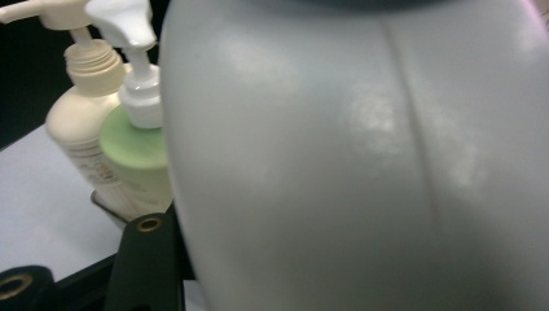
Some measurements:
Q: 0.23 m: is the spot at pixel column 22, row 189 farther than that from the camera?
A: yes
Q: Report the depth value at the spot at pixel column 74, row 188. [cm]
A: 37.2 cm
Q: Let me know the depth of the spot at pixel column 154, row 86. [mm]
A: 156 mm
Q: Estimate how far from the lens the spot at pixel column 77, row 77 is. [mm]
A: 193 mm
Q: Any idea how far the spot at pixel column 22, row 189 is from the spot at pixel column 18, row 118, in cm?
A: 15.1 cm
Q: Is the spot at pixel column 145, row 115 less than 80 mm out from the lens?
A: no
